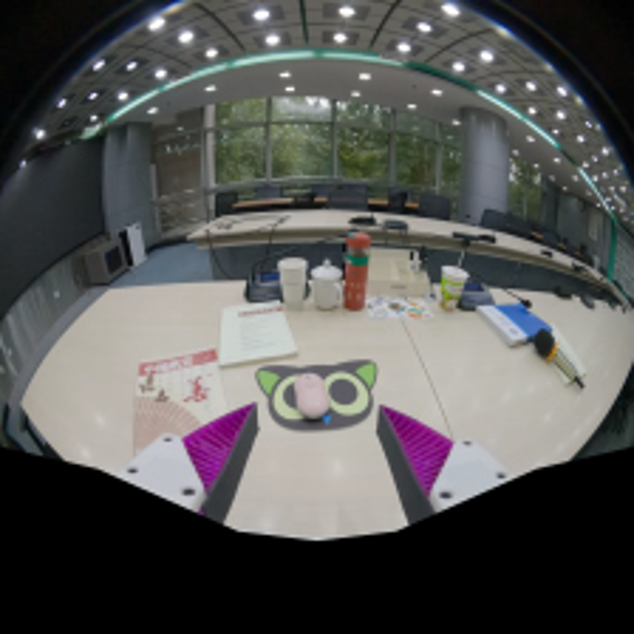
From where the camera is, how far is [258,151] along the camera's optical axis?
4.146m

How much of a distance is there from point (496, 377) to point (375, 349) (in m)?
0.325

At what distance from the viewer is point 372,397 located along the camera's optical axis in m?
0.452

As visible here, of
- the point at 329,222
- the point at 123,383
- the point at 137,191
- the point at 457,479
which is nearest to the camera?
the point at 457,479

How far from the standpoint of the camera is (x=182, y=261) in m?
3.352

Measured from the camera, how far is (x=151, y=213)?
13.126 feet

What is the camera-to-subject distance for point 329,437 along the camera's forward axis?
1.247 feet

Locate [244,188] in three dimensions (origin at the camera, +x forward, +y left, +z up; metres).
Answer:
(4.511, 1.509, 2.661)

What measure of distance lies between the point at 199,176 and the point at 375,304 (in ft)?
16.778

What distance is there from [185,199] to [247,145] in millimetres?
1731

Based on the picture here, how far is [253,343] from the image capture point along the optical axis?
1.902ft

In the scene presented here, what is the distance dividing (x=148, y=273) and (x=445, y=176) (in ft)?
21.015

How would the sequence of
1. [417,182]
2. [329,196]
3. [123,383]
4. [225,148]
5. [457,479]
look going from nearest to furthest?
1. [457,479]
2. [123,383]
3. [329,196]
4. [225,148]
5. [417,182]

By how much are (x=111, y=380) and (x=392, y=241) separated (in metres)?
1.823

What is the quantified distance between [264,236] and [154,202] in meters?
4.262

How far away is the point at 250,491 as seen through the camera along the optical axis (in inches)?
11.38

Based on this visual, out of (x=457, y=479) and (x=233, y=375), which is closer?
(x=457, y=479)

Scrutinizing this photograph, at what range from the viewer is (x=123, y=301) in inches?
31.22

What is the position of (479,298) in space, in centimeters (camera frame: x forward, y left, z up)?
(74.5, -57.8, 6.3)

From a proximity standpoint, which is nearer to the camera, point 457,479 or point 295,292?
point 457,479

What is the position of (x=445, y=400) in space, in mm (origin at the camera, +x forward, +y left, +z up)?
(433, -260, -171)

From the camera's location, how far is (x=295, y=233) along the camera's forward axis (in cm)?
175.3

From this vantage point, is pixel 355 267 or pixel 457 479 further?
pixel 355 267
